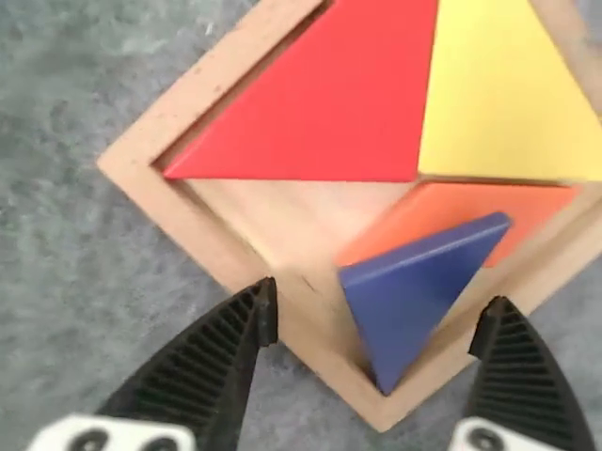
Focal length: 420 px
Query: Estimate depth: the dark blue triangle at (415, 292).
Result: 0.128 meters
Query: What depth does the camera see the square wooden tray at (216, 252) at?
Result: 0.120 meters
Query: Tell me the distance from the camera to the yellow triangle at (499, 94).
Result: 0.121 meters
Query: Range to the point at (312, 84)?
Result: 0.113 meters
